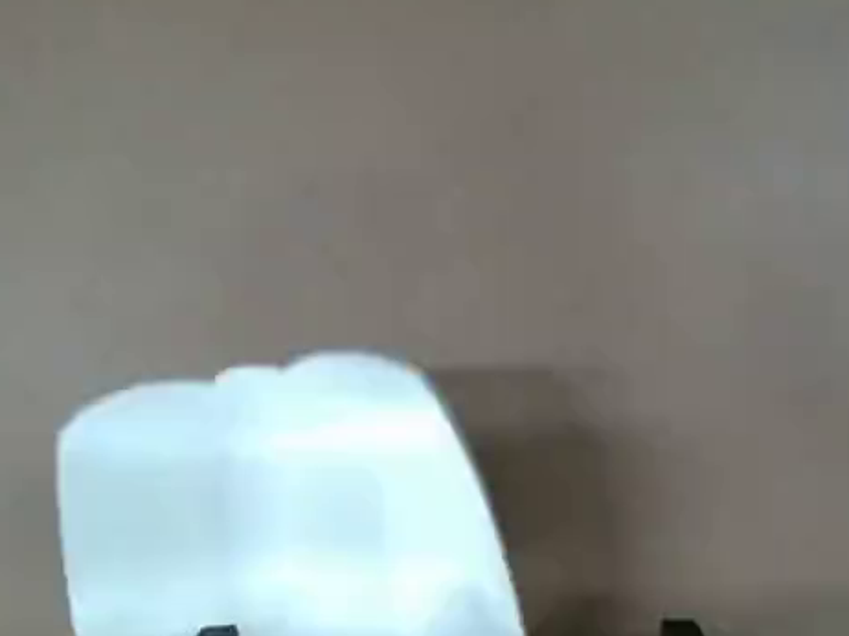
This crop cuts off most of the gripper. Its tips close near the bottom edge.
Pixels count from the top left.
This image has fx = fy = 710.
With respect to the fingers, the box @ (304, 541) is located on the left.
